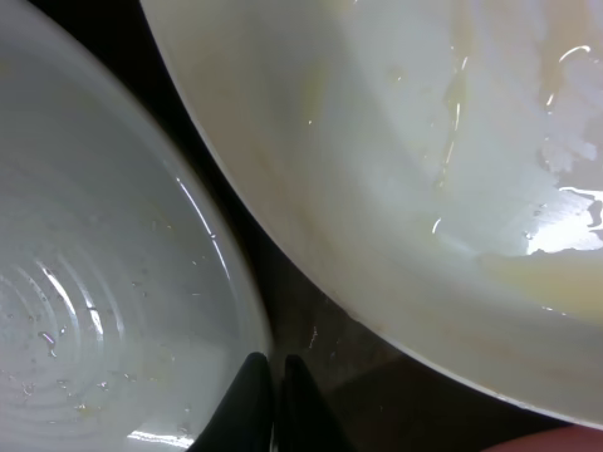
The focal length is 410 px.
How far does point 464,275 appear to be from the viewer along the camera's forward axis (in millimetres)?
81

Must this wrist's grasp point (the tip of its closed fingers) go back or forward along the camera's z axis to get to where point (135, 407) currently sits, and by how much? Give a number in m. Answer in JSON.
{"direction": "forward", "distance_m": 0.028}

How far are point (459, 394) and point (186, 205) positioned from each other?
8.2 centimetres

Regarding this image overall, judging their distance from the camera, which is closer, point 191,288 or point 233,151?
point 233,151

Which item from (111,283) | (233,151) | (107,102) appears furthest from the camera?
(111,283)

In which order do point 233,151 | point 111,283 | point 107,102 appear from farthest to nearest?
point 111,283
point 107,102
point 233,151

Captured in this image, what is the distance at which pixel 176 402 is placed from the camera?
12.0 centimetres

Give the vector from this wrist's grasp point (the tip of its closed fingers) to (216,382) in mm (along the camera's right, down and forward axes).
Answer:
(-17, 10, 20)

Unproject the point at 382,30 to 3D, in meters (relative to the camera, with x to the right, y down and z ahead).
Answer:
(0.013, -0.032, 0.067)

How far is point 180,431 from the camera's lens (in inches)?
4.86

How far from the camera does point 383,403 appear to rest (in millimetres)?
109

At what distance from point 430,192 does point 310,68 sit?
0.104 feet

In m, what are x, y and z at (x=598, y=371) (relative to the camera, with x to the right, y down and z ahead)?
(0.057, 0.028, 0.082)

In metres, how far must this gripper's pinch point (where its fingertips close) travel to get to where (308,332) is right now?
0.015

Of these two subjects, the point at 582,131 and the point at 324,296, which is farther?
the point at 324,296

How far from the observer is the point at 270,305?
0.104m

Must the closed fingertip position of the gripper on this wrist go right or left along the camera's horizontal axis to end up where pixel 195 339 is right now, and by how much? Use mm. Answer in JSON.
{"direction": "left", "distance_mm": 23}

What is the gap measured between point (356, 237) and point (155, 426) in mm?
96

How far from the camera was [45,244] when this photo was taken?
10.5 centimetres

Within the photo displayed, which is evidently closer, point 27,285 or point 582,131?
point 582,131

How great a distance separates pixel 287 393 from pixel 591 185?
0.066m

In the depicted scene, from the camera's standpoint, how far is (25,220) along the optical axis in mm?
103

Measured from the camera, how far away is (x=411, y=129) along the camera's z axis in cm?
7.4

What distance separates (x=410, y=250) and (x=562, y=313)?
0.034 metres

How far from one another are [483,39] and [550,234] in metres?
0.039

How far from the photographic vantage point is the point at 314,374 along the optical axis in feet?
0.359

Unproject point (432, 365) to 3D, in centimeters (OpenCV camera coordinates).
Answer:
(2.4, 2.6, 7.7)
